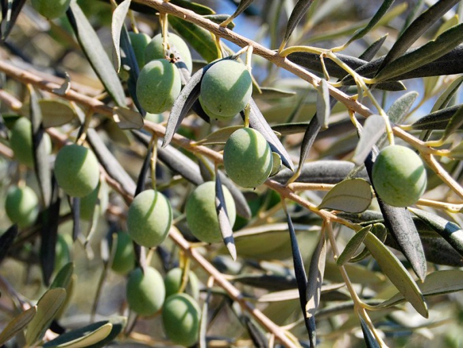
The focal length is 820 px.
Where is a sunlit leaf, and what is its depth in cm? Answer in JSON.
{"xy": [348, 196], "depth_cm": 28.2}
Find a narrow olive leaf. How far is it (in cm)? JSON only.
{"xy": [402, 230], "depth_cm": 27.9}
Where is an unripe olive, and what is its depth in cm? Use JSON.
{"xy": [207, 212], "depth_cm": 31.8}
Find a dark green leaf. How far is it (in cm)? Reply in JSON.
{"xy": [39, 149], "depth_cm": 37.3}
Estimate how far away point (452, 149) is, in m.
0.261
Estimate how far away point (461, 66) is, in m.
0.278
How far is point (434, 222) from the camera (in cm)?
28.7
